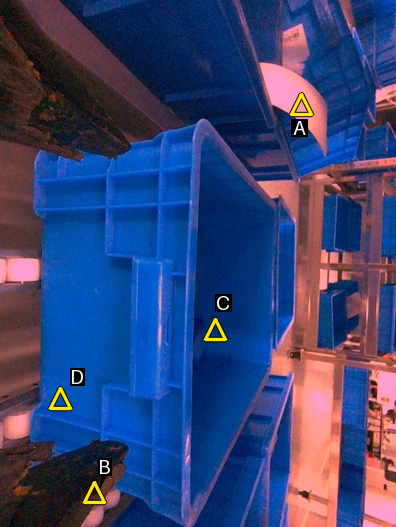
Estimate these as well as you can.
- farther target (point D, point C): point C
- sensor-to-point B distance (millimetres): 80
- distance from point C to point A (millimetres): 435
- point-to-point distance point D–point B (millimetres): 249
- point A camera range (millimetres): 562
